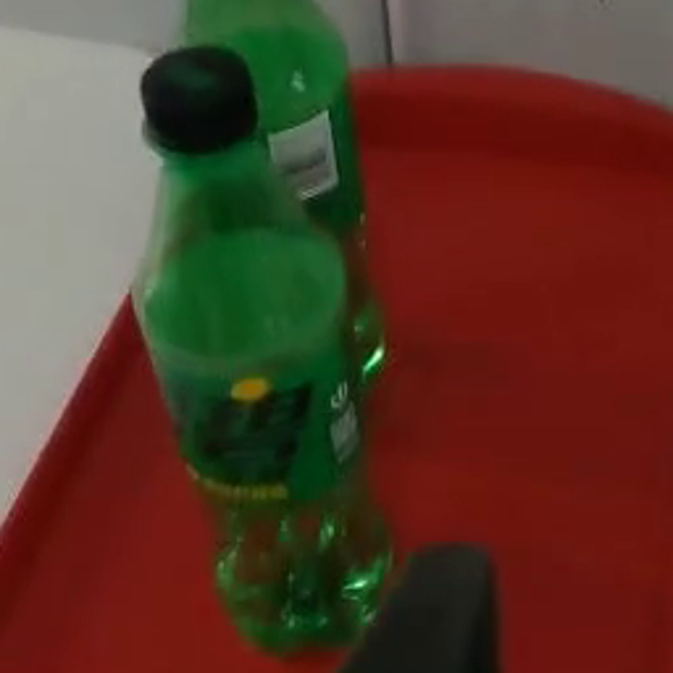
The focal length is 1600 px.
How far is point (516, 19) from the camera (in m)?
0.748
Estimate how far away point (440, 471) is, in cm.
62.3
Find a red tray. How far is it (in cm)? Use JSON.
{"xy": [558, 227], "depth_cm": 72.2}
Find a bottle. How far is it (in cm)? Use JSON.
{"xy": [243, 279], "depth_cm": 45.3}
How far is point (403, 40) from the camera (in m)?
0.776
